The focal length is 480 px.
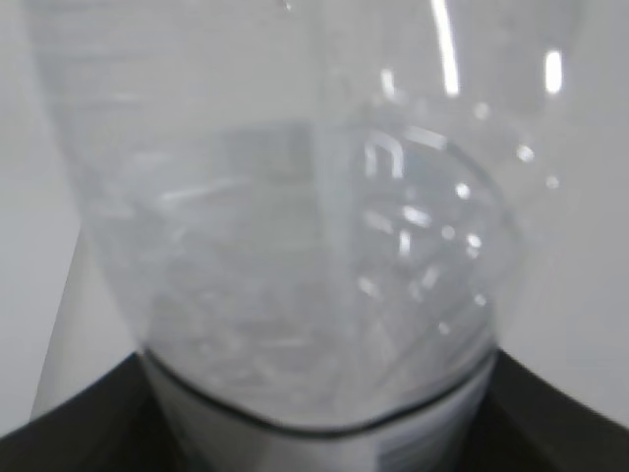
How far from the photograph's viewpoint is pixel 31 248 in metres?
0.430

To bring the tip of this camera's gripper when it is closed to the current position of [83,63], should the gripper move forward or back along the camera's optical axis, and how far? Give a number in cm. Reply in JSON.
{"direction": "forward", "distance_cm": 22.3}

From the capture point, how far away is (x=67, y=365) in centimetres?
46.4

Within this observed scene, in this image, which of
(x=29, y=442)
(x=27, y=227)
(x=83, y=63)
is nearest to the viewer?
(x=29, y=442)

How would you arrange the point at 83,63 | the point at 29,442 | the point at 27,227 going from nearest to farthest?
the point at 29,442 < the point at 83,63 < the point at 27,227

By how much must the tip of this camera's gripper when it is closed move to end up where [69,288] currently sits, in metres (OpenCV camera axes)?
(-0.249, 0.046, 0.370)

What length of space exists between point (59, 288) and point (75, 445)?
1.501 feet

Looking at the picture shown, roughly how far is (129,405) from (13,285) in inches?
15.93

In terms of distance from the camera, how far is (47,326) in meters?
0.448

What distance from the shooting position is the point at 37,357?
0.436 m

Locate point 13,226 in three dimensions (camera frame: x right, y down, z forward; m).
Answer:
(-0.255, 0.007, 0.408)

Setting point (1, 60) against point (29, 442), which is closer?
point (29, 442)

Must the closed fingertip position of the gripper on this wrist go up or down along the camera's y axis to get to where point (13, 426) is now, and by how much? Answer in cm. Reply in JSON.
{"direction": "down", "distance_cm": 15.0}

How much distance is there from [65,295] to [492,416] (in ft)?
1.650

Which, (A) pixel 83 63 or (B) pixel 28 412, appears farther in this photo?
(B) pixel 28 412

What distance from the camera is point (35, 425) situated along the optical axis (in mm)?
68

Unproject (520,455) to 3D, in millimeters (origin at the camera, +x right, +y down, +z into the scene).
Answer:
(27, 31, 64)

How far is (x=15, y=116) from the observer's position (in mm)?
410

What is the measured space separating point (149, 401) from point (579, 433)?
63 millimetres

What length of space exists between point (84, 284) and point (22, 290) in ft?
0.247

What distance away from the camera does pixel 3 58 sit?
15.05 inches

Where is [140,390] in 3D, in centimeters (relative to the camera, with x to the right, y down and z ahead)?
(-2.8, 2.8, 7.8)

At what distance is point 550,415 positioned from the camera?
7.2cm

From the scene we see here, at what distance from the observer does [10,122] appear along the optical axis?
40.4 centimetres

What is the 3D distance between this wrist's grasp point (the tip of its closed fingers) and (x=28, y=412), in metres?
0.422

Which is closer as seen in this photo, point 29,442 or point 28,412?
point 29,442
